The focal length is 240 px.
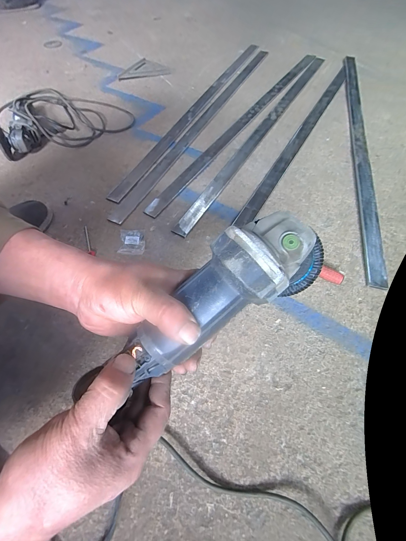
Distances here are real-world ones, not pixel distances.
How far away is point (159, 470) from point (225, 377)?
164 mm

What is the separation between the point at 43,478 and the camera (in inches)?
5.75

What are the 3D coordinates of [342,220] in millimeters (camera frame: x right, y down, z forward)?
(347, -125, 610)

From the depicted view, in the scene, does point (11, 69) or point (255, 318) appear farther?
point (11, 69)

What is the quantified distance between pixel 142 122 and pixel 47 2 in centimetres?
164.7

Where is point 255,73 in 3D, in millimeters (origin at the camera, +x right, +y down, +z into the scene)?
(215, -812, 1006)

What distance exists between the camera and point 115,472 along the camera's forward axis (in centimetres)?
16.5

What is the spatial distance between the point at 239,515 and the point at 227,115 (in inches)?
40.13

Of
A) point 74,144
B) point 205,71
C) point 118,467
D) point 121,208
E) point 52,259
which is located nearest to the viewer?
point 118,467

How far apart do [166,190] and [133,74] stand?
2.360 feet

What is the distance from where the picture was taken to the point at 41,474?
14.6 cm

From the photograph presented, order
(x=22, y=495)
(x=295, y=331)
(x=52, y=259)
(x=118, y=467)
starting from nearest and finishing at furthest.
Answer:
(x=22, y=495) < (x=118, y=467) < (x=52, y=259) < (x=295, y=331)

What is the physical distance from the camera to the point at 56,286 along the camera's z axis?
223 millimetres

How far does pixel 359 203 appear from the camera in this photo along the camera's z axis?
0.63 m

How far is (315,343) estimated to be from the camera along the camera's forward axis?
0.46m

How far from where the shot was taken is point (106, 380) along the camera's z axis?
17.3 centimetres

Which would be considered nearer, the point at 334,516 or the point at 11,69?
the point at 334,516

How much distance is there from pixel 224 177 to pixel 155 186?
0.628 feet

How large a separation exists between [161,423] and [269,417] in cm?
26.5

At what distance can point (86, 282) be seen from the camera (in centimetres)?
21.3

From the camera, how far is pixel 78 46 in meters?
1.23

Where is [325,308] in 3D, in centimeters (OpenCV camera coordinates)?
(24.6, 7.7, 49.2)

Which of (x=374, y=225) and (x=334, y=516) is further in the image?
(x=374, y=225)
